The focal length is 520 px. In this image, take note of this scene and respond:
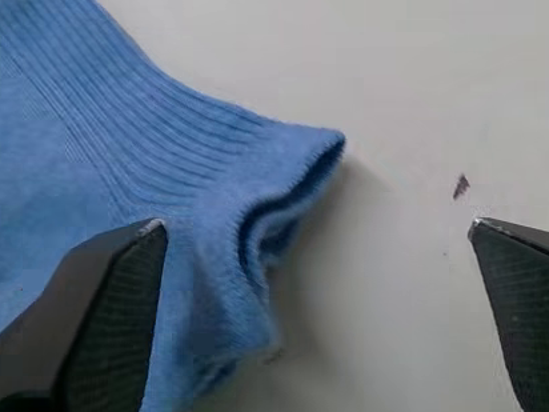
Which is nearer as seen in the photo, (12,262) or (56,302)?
(56,302)

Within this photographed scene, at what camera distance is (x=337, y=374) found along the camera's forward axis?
10.8 cm

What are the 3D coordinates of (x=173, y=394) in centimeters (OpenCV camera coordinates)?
(-2.0, 3.8, 10.8)

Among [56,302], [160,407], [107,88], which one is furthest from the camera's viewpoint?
[107,88]

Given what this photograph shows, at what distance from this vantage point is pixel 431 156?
13.0 centimetres

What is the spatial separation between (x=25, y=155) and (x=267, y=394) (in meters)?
0.10

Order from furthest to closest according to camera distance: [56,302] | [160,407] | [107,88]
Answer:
[107,88], [160,407], [56,302]

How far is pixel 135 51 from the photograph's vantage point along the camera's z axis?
167 mm

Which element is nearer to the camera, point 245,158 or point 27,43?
point 245,158

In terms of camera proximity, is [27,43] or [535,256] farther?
[27,43]

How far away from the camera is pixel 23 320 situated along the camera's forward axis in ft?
0.21

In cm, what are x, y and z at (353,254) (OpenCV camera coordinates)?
(1.8, 1.1, 12.0)

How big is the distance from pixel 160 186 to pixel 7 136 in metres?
0.06

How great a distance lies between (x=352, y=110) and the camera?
0.451 feet

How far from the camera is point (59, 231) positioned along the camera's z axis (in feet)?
0.46

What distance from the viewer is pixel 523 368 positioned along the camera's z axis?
8.4cm

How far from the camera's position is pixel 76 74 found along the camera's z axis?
6.58 inches

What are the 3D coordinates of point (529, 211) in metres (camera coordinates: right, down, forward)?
(0.058, 0.001, 0.118)

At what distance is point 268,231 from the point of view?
0.379ft

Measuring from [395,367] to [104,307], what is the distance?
6.3 cm

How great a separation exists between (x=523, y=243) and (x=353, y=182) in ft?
0.17

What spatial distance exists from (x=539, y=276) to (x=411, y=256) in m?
0.04

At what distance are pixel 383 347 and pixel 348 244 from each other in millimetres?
24
